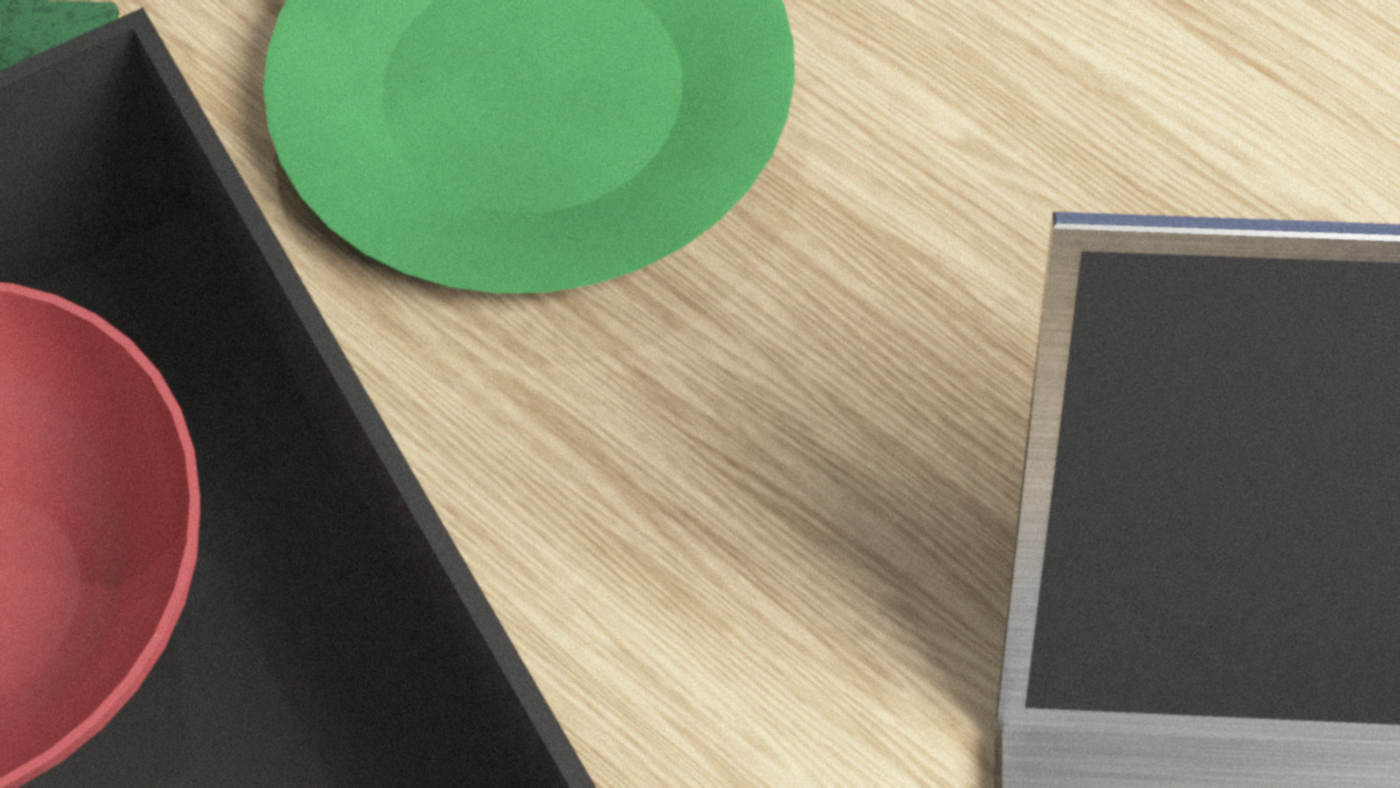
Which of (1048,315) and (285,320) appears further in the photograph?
(285,320)

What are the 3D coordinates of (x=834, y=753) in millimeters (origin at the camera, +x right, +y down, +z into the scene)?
(48, 127, 891)

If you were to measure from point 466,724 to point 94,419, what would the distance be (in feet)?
0.555

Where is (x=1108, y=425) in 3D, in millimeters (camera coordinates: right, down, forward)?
(128, 10, 788)

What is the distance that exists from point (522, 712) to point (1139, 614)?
21.2 centimetres

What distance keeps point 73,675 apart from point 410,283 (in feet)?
0.752

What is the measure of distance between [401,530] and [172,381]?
15.2cm

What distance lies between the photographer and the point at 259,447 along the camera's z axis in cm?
95.2

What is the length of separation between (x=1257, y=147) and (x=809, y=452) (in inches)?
8.95

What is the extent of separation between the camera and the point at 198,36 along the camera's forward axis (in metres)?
1.049

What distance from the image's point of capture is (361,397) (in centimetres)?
82.7

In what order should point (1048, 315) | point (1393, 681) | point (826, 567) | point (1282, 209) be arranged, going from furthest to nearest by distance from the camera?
1. point (1282, 209)
2. point (826, 567)
3. point (1393, 681)
4. point (1048, 315)

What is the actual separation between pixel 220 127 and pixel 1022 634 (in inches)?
15.72

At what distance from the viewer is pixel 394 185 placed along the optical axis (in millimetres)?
1001

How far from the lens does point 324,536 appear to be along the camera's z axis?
3.061ft

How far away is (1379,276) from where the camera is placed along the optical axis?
743mm

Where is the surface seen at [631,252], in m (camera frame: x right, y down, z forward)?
(-0.026, -0.055, 0.974)

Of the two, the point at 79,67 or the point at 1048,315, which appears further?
the point at 79,67

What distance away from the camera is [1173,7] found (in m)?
1.045

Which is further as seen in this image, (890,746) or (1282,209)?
(1282,209)

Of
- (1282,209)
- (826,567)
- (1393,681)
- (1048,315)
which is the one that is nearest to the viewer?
(1048,315)

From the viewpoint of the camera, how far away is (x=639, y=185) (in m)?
1.001

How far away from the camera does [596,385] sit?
3.165ft
